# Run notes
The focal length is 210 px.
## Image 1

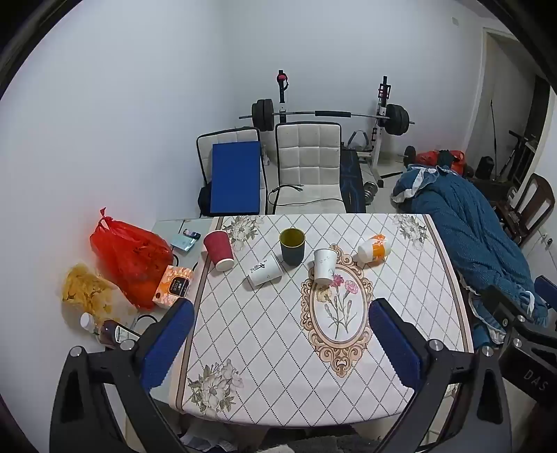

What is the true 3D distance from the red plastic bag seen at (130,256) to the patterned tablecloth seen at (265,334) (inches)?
18 in
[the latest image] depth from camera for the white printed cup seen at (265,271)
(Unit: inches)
23 in
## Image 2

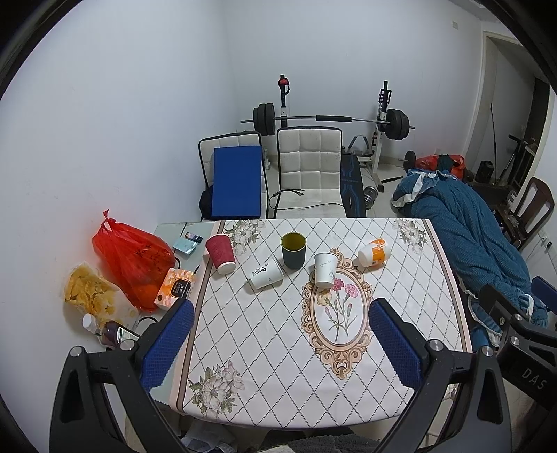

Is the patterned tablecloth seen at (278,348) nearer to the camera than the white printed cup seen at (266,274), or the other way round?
The patterned tablecloth
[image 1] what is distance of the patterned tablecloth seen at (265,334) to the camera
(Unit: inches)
20 in
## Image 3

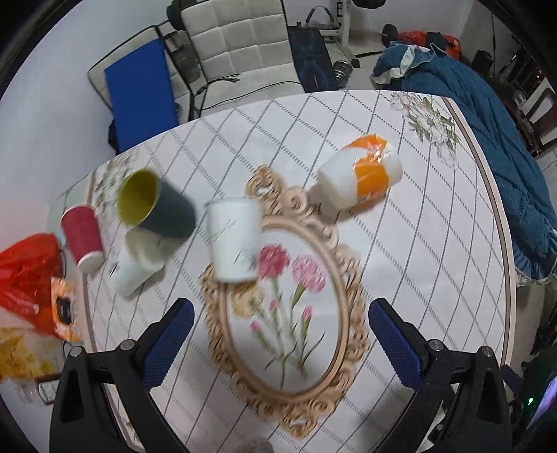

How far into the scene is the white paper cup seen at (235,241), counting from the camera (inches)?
9 in
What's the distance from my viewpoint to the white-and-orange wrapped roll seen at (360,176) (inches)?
8 in
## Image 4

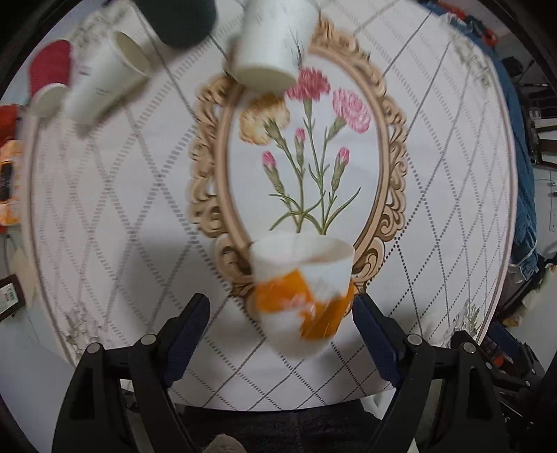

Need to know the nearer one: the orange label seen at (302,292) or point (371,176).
The orange label seen at (302,292)
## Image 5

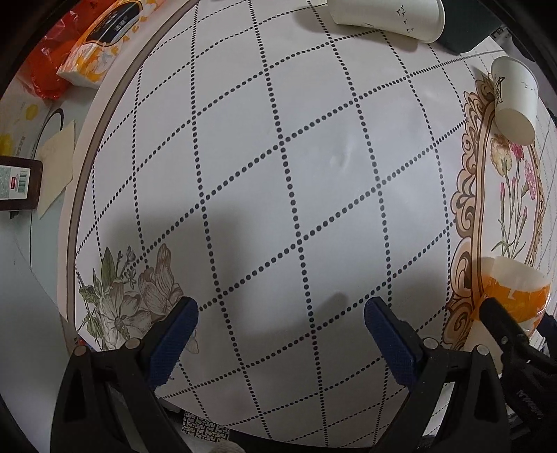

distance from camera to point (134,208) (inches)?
5 in
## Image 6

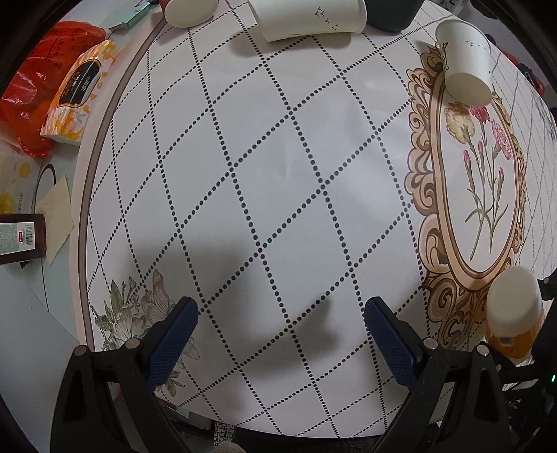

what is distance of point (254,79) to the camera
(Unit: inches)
6 in
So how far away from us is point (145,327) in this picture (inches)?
6 in
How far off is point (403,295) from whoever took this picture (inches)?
6 in
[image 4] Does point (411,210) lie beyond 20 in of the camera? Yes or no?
No
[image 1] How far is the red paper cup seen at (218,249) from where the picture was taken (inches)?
24 in
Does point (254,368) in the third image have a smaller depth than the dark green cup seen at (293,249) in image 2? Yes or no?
Yes
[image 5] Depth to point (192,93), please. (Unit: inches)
5 in
